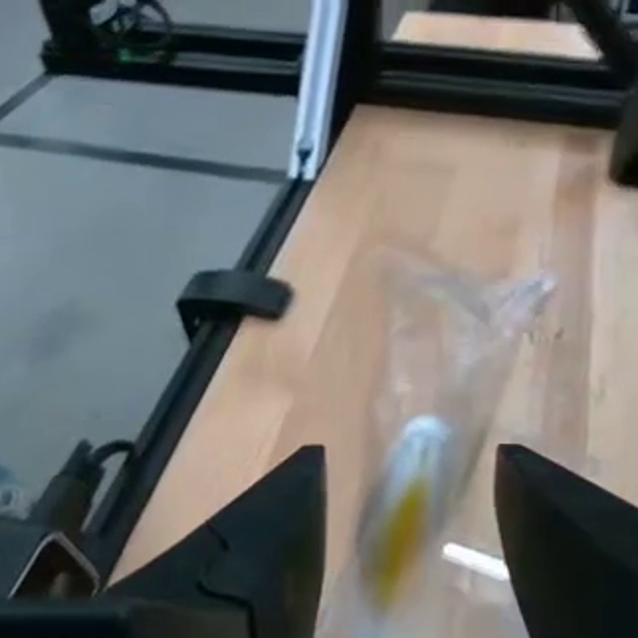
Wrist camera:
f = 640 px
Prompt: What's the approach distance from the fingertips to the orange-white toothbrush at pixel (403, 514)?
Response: 13.6 cm

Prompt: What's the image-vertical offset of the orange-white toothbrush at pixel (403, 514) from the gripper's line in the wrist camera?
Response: down: 10.1 cm

